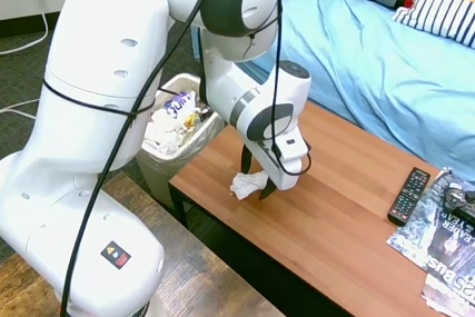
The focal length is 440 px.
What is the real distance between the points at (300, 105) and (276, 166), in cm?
15.0
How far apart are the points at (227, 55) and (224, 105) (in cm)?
18.4
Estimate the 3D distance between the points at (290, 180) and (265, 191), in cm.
10.1
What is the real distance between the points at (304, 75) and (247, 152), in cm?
28.7
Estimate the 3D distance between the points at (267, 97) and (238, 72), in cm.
8.6
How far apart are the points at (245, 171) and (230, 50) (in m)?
0.499
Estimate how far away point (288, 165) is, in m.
0.894
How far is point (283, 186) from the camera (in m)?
0.917
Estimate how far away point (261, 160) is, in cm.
97.4
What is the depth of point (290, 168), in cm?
89.8
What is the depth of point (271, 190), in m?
0.997
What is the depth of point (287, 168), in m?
0.893
